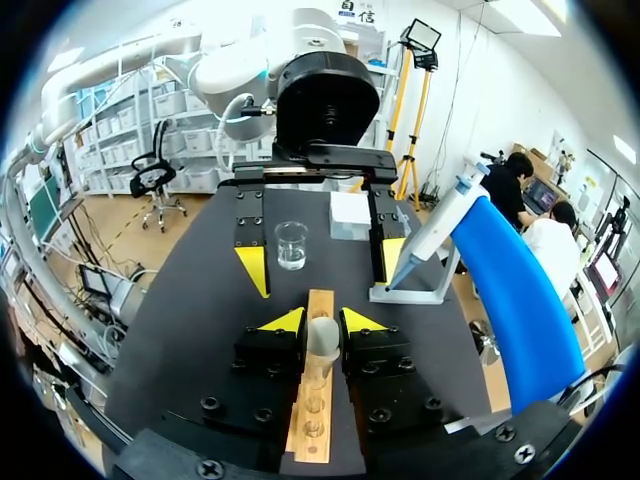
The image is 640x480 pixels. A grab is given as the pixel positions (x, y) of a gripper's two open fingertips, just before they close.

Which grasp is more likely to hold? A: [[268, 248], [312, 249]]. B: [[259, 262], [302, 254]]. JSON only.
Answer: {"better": "A", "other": "slips"}

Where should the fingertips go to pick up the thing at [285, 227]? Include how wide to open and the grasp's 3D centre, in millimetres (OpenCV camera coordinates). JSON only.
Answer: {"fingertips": [[270, 243], [312, 243]], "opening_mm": 84, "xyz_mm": [-66, 20, 423]}

